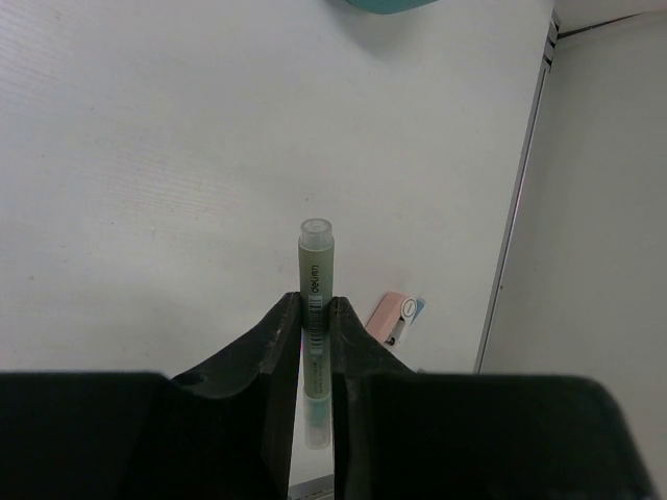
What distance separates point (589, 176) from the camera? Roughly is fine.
~26 inches

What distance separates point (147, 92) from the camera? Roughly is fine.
~11 inches

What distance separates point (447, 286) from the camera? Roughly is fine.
~22 inches

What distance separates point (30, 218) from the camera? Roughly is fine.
~9 inches

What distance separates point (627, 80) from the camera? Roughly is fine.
~25 inches

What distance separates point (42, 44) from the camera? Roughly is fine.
~9 inches

